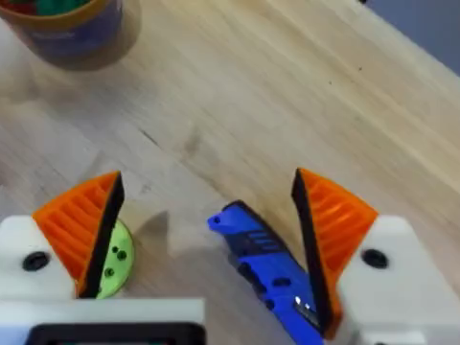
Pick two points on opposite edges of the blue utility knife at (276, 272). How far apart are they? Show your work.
True size ≈ 4.9 cm
Endpoints: (255, 290), (294, 258)
Size in the image = √((294 - 255)² + (290 - 258)²) = 50 px
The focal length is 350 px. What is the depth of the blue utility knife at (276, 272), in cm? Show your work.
Distance from the camera = focal length × true size / size in the image = 350 × 4.9 / 50 = 34.3 cm
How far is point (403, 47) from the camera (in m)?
0.455
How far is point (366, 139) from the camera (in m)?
0.418
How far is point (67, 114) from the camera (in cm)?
39.7
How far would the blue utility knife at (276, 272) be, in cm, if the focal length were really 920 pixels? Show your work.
Distance from the camera = focal length × true size / size in the image = 920 × 4.9 / 50 = 90.2 cm
